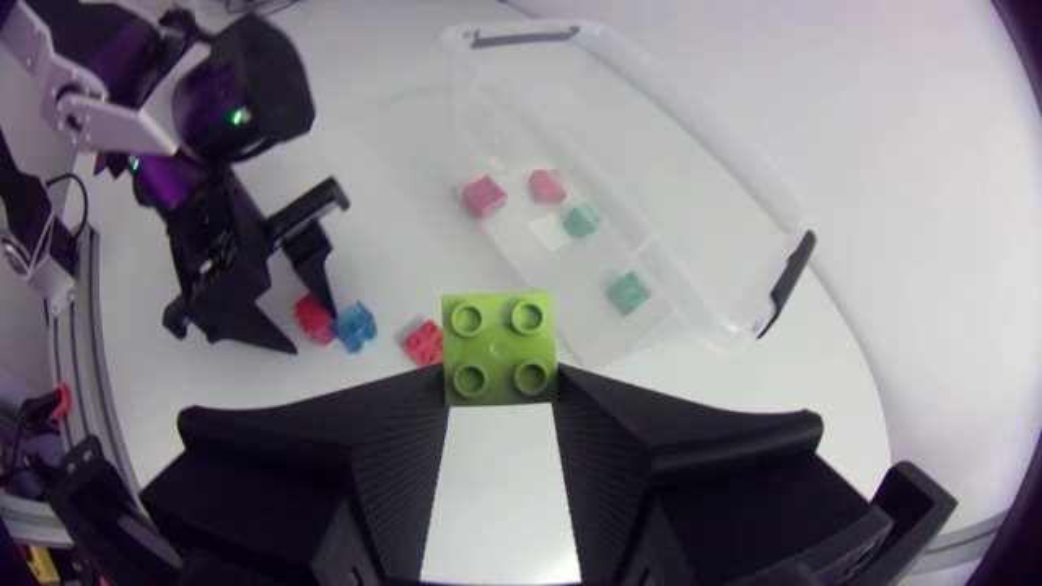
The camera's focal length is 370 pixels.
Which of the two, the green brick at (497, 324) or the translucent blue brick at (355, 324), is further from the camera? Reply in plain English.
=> Of the green brick at (497, 324) and the translucent blue brick at (355, 324), the one sitting further away is the translucent blue brick.
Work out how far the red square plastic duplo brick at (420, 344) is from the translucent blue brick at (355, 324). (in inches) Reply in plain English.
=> The red square plastic duplo brick at (420, 344) and the translucent blue brick at (355, 324) are 2.0 inches apart.
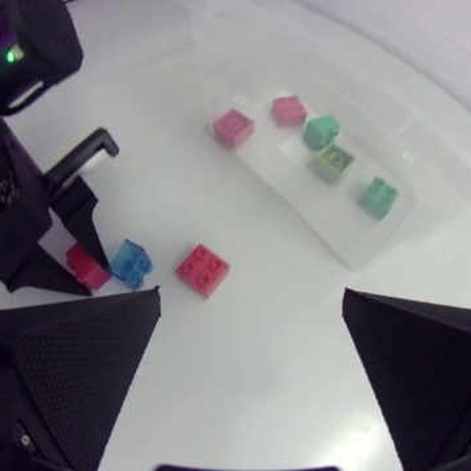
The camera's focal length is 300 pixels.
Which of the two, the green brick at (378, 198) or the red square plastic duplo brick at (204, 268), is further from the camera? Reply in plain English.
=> Of the green brick at (378, 198) and the red square plastic duplo brick at (204, 268), the one sitting further away is the red square plastic duplo brick.
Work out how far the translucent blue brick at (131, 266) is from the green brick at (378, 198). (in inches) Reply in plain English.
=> The translucent blue brick at (131, 266) and the green brick at (378, 198) are 7.3 inches apart.
